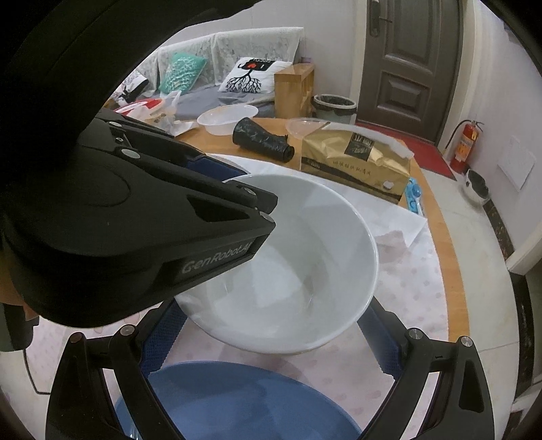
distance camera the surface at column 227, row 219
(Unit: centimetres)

6.3 centimeters.

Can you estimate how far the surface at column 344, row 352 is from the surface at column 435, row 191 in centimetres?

137.3 centimeters.

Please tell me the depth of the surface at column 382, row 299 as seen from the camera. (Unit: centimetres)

18.4 centimeters.

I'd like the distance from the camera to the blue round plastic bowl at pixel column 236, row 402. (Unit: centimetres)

12.0 centimeters.

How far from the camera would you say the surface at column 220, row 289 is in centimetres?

13.0 centimeters.

